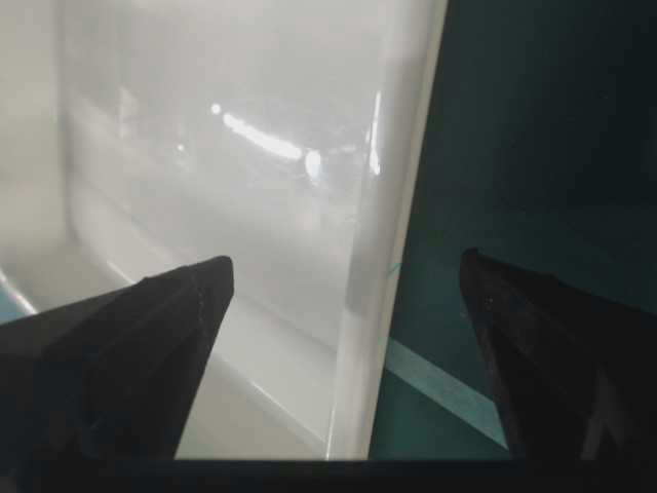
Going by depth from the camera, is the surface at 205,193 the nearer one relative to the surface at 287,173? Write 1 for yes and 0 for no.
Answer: 0
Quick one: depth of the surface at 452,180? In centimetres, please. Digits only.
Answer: 17.4
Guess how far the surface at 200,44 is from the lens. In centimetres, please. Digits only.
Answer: 24.3
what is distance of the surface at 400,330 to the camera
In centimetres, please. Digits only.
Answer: 20.1
